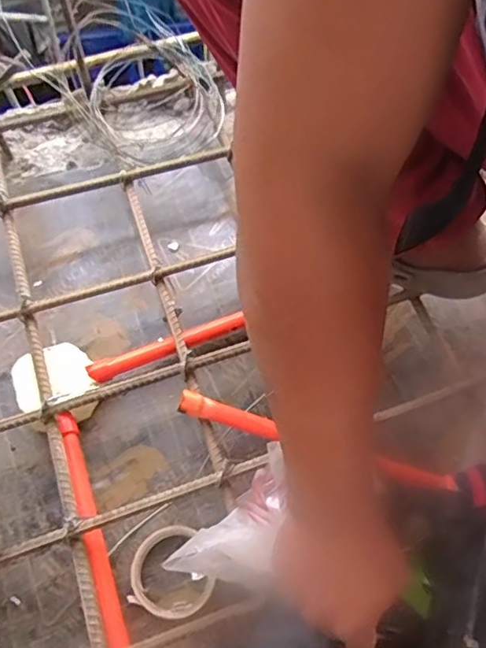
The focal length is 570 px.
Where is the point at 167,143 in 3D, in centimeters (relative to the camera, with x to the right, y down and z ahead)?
(-11.1, -26.8, 88.2)

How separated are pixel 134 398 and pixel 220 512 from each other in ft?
0.568

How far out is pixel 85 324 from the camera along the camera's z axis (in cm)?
76.0

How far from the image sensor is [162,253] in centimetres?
80.9

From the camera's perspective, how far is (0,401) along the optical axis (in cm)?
72.2

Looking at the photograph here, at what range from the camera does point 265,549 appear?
507mm

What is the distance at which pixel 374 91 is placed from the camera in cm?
26.2

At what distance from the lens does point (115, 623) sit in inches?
21.40

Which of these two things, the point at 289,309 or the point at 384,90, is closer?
the point at 384,90

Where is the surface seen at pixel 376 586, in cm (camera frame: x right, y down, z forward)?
(9.6, 19.0, 40.1)

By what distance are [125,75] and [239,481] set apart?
645mm

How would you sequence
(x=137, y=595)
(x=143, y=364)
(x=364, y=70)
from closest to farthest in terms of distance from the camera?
(x=364, y=70) → (x=137, y=595) → (x=143, y=364)

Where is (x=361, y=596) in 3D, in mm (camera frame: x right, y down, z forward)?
(85, 196, 398)

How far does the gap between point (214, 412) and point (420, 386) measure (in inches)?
11.28

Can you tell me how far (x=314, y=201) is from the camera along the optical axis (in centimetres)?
29.0

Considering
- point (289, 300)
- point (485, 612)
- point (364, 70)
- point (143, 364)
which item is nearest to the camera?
point (364, 70)

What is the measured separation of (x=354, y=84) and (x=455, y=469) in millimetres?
525

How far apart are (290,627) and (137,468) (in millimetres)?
248

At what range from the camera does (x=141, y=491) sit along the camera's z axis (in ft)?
2.093

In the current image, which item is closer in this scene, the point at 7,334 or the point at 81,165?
the point at 7,334

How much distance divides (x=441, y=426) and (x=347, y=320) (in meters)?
0.427

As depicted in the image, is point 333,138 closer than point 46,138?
Yes

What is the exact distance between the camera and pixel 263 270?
30.7 centimetres
